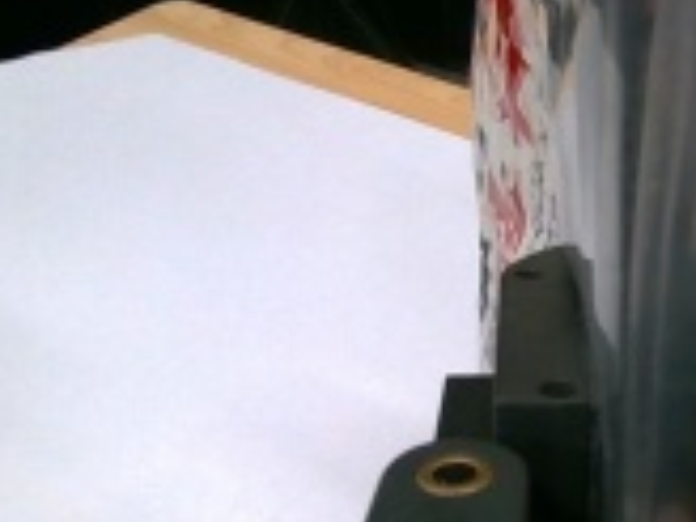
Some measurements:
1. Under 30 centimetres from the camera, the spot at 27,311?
No.
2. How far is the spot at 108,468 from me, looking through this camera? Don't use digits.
Forty centimetres.
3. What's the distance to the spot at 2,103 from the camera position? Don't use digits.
Sixty-seven centimetres.
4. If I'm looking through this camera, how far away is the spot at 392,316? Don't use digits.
Forty-five centimetres.
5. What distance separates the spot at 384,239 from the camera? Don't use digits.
Forty-nine centimetres.
